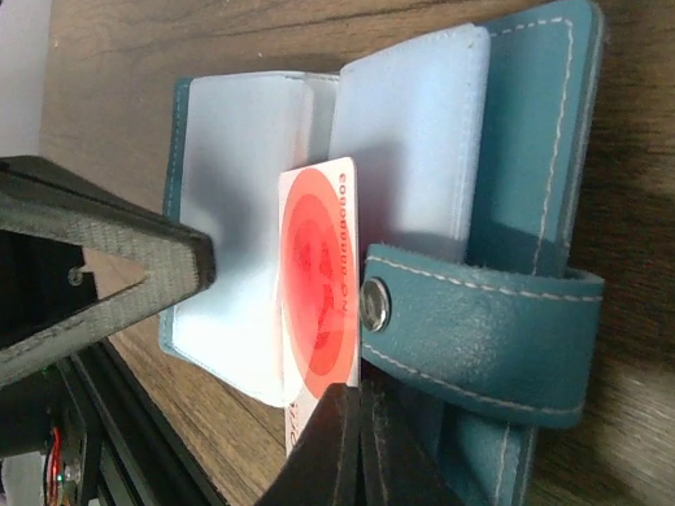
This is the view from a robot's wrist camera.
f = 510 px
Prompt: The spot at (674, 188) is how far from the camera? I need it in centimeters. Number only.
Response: 8.0

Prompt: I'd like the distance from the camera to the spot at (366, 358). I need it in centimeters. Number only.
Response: 9.1

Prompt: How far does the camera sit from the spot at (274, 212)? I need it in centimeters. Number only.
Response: 14.6

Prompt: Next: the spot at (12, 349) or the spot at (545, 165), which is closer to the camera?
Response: spot at (545, 165)

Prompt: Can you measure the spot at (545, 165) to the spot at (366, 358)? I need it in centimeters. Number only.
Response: 4.5

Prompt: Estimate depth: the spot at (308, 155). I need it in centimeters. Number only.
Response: 14.0

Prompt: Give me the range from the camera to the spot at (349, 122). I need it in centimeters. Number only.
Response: 11.3

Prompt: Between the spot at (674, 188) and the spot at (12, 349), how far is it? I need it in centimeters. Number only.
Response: 15.9

